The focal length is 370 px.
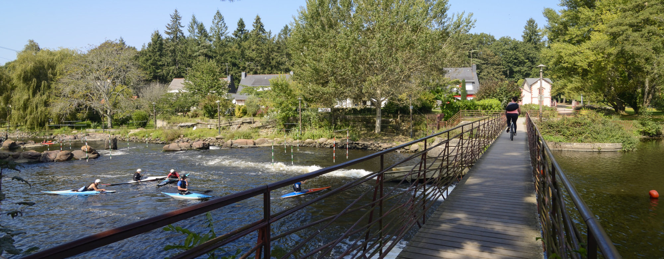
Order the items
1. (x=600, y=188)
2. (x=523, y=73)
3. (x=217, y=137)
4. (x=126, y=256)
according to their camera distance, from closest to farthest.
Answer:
1. (x=126, y=256)
2. (x=600, y=188)
3. (x=217, y=137)
4. (x=523, y=73)

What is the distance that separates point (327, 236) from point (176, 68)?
213 ft

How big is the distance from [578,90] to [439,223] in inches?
1626

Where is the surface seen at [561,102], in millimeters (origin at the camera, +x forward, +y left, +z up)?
(79250, -49312, 5812)

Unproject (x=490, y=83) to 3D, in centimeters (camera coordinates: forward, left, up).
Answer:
(4197, -1807, 523)

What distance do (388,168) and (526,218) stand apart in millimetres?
2482

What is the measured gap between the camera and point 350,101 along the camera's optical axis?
1260 inches

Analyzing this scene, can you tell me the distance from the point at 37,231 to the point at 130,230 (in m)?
12.2

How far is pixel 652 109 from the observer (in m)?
42.1

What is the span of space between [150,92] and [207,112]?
11.7 metres

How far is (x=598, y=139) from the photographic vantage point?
24406 mm

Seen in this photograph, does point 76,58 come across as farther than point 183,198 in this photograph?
Yes

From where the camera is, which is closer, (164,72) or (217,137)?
(217,137)

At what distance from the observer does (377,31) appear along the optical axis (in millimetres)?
26281

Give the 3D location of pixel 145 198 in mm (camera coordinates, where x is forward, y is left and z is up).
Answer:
(13805, 6987, -2578)

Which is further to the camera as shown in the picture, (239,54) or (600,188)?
(239,54)

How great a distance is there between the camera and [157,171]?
62.9 ft

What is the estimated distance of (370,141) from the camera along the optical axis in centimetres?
2884

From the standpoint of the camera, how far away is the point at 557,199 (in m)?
2.81

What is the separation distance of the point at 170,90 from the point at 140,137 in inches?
808

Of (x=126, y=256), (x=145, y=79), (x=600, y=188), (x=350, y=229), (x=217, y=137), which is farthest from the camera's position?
(x=145, y=79)

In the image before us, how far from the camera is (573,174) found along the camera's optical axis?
17516mm

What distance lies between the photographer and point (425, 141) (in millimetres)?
5402
